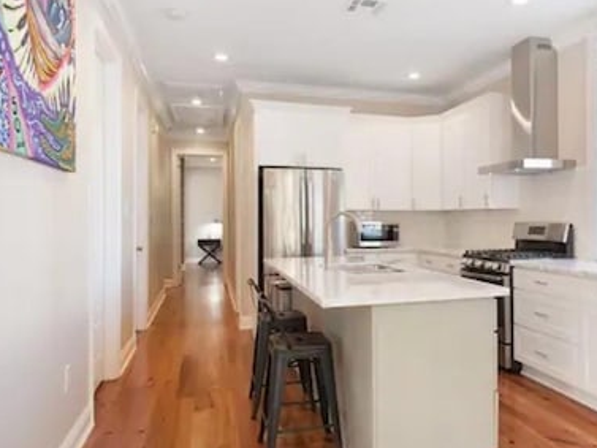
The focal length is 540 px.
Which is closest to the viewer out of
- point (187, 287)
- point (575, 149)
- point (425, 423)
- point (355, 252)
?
point (425, 423)

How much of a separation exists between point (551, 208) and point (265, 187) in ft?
9.18

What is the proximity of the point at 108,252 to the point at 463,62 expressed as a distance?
363 cm

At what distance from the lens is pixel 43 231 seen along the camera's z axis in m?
2.52

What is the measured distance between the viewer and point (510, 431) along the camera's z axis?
2979 mm

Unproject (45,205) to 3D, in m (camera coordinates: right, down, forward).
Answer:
(-1.09, -0.08, 2.54)

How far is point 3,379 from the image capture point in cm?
205

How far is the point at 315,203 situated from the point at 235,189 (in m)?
2.18

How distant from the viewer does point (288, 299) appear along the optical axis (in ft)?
14.6

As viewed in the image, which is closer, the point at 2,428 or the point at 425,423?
the point at 2,428

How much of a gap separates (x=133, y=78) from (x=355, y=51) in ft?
6.94

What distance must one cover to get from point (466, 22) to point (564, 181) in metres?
1.54

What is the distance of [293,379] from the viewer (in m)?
4.19

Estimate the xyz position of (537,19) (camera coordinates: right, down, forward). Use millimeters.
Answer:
(1865, -1598, 3958)

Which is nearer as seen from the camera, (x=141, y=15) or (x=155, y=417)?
(x=155, y=417)

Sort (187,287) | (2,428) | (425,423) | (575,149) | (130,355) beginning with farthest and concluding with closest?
1. (187,287)
2. (130,355)
3. (575,149)
4. (425,423)
5. (2,428)

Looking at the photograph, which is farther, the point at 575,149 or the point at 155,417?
the point at 575,149

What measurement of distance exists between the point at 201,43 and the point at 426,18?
1978 millimetres

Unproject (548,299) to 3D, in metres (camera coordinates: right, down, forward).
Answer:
(1.78, 0.54, 3.61)

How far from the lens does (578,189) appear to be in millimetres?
4089

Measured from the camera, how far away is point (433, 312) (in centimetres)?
242

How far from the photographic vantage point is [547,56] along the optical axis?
429cm

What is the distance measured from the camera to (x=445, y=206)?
19.1ft
